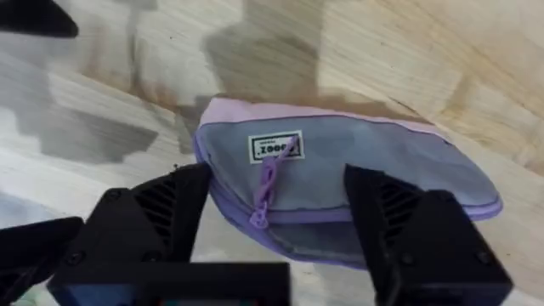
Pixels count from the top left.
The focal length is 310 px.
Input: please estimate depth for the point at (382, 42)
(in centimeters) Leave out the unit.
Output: 24.6
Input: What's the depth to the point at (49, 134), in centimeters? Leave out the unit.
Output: 26.1
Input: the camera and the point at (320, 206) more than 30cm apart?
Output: no
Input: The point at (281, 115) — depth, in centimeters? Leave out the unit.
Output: 23.5
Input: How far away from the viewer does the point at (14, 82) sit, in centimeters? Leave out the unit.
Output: 24.0
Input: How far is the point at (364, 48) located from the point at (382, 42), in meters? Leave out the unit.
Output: 0.014
